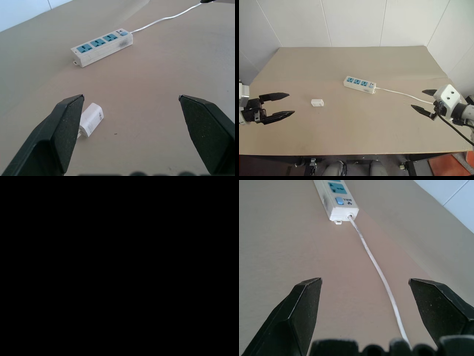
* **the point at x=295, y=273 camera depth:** 23.3 centimetres
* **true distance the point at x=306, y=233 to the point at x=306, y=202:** 9.5 centimetres
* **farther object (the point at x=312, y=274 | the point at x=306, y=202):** The point at x=306, y=202
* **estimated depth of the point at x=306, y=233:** 28.1 centimetres
